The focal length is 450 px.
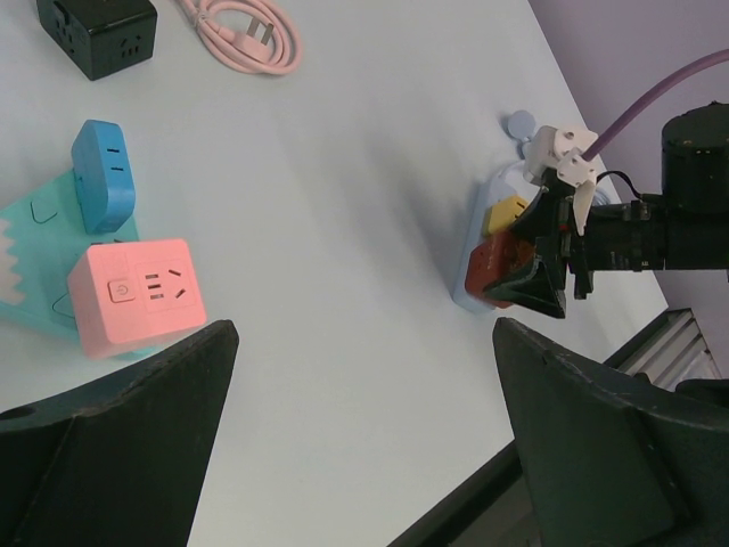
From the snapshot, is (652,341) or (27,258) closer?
(27,258)

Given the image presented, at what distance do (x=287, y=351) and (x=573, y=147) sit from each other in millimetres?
283

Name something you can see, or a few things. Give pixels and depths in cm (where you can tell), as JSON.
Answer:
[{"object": "teal sheet", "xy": [29, 222], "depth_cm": 28.2}, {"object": "pink cube", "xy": [137, 294], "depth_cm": 26.0}, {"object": "black cube", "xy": [97, 32], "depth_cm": 32.7}, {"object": "blue cube", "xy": [103, 173], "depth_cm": 27.0}, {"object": "looped pink cord", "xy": [239, 27]}]

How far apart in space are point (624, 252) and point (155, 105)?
0.418 m

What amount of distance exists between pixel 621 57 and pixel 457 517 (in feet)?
2.397

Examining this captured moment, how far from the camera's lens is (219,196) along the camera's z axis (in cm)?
39.5

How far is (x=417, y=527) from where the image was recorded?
1.347ft

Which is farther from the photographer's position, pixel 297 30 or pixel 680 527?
pixel 297 30

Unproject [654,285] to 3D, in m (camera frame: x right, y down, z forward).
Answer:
(0.473, 0.014, 0.730)

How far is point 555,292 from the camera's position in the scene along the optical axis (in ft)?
1.285

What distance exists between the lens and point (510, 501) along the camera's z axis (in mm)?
470

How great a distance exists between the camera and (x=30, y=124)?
1.099ft

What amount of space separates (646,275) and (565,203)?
47.5cm

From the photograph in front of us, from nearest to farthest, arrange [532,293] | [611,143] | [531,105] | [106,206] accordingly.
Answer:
[106,206], [532,293], [531,105], [611,143]

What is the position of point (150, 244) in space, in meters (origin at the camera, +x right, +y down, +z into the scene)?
(-0.134, -0.020, 0.273)

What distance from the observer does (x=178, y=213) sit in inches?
14.68

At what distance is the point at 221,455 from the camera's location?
34.3 cm

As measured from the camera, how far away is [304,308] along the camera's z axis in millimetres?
409
